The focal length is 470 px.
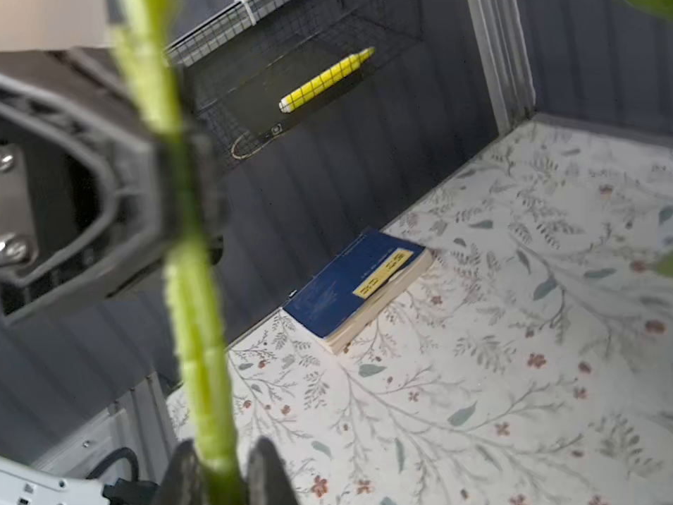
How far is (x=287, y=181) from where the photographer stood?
0.724m

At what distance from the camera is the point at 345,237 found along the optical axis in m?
0.823

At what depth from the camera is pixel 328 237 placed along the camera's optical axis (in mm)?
803

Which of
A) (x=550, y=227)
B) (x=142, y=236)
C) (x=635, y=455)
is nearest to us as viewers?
(x=142, y=236)

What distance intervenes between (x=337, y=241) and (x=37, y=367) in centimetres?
49.6

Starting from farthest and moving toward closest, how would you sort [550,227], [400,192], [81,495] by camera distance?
1. [400,192]
2. [550,227]
3. [81,495]

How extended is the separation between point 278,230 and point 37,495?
0.468m

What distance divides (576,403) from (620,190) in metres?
0.291

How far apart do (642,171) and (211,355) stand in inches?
28.71

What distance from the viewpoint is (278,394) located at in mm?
622

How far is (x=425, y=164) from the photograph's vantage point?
33.77 inches

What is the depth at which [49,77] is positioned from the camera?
0.086 metres

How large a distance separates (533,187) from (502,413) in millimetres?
328

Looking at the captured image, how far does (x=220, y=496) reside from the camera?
8.2 centimetres

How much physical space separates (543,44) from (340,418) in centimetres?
61.2

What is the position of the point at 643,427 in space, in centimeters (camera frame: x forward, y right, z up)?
(48.3, 24.5, -13.1)

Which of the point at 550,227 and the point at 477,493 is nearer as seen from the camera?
the point at 477,493

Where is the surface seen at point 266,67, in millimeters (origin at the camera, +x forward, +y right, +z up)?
(595, -92, 226)

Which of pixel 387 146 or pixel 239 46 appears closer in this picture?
pixel 239 46

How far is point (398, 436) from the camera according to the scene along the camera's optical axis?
538 mm

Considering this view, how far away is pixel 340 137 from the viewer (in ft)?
2.440

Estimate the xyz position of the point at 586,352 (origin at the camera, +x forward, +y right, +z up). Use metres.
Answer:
(0.543, 0.232, -0.086)

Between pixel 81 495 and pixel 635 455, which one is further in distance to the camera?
pixel 635 455
